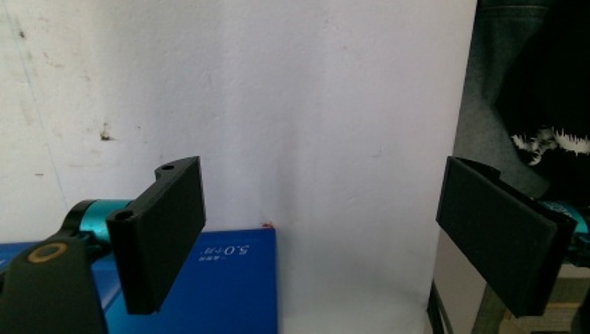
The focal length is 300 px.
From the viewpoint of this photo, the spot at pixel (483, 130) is 14 inches away.
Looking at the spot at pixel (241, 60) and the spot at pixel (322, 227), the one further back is the spot at pixel (322, 227).
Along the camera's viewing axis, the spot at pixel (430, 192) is 10 inches out.
